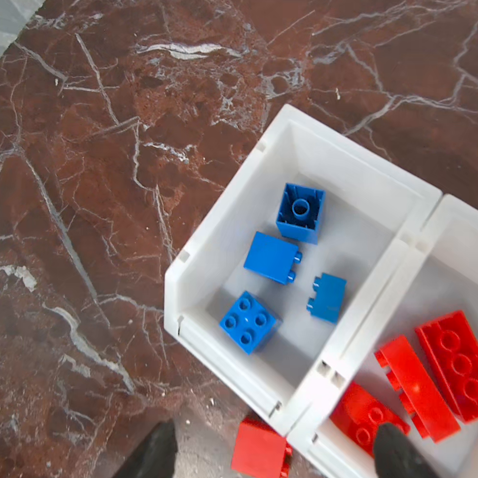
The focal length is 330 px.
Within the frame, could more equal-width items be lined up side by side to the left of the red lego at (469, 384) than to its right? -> Yes
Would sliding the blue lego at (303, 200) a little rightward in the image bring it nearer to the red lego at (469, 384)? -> Yes
